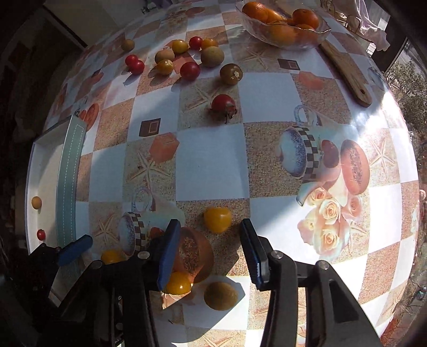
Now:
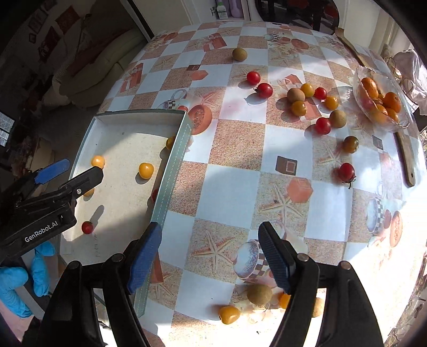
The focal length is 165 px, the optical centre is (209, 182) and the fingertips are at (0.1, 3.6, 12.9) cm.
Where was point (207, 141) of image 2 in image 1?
[94, 132]
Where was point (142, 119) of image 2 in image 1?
[60, 133]
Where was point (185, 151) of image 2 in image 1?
[81, 147]
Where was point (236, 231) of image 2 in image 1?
[114, 206]
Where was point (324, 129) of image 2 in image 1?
[189, 73]
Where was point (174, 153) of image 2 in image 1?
[67, 153]
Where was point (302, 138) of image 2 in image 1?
[169, 94]
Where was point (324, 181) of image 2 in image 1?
[194, 127]
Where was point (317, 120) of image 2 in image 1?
[181, 68]
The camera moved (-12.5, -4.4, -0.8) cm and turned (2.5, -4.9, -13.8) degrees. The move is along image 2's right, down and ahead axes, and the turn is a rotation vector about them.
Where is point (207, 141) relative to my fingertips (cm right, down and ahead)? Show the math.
Match in image 1: (94, 132)
Lens distortion: too large to triangulate
Estimated depth ~ 20.8 cm
Right of the camera = (x - centre x) * depth / focal length = (207 - 209) * 20.8 / 165 = -0.3 cm
Down from the camera = (y - centre y) * depth / focal length = (141 - 182) * 20.8 / 165 = -5.2 cm
Offset = (right, down, depth) - fingertips = (-0.3, -5.2, 20.8) - (0.1, 3.6, 12.9) = (-0.4, -8.8, 7.9) cm
Between the fingers? no
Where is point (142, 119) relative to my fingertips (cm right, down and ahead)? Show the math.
Match in image 1: (60, 133)
Lens distortion: too large to triangulate
Estimated depth ~ 23.1 cm
Right of the camera ~ -10.5 cm
Down from the camera ~ -9.8 cm
Offset = (right, down, depth) - fingertips = (-10.5, -9.8, 23.1) - (0.1, 3.6, 12.9) = (-10.6, -13.4, 10.2) cm
Between the fingers? no
